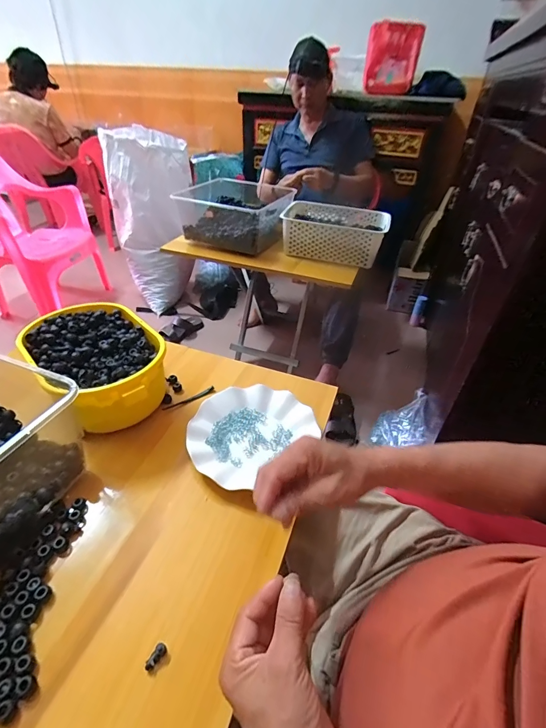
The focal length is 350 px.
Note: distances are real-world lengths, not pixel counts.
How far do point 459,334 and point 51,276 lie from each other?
176.7 centimetres

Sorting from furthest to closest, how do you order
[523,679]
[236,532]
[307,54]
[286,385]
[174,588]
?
[307,54] > [286,385] > [236,532] > [174,588] > [523,679]

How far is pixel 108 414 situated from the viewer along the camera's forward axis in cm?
47.4

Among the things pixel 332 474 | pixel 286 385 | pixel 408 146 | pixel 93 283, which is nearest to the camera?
pixel 332 474

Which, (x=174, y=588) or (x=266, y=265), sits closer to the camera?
(x=174, y=588)

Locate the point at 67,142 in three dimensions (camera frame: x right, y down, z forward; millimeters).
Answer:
(-1267, -1363, 2173)

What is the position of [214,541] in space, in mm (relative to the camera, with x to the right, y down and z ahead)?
(-69, 209, 417)

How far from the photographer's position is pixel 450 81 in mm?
1494

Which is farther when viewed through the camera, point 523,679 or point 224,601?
point 224,601

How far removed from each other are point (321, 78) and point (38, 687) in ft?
6.073

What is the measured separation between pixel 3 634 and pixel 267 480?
276 mm

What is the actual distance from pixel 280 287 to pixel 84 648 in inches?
74.81

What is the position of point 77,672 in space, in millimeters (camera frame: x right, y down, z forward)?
(-173, 273, 313)

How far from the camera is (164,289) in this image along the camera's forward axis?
1.746 metres

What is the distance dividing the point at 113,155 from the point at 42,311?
2.377 feet

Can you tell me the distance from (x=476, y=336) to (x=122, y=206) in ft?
5.130

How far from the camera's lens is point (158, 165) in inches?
59.06

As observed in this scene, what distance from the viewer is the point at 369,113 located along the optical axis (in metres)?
1.612

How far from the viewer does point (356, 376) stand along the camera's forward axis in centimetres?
159.6

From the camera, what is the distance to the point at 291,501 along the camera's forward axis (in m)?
0.339

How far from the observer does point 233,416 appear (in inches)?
21.20

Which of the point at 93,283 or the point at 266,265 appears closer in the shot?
the point at 266,265

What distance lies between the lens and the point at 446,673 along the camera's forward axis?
9.78 inches
